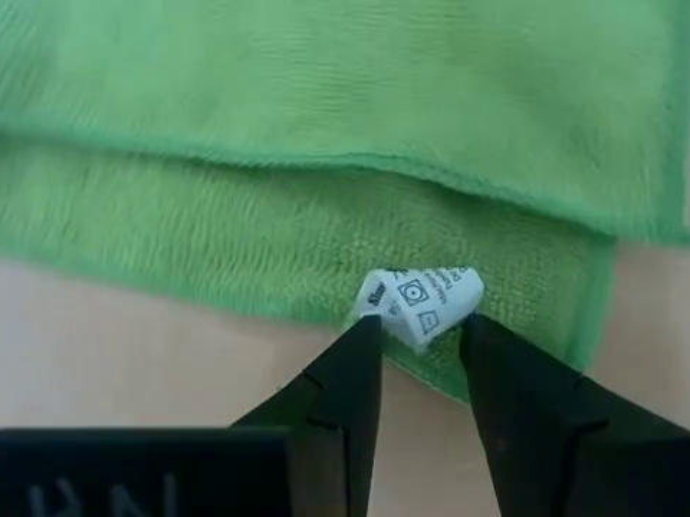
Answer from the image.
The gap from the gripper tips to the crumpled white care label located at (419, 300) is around 1.2 cm.
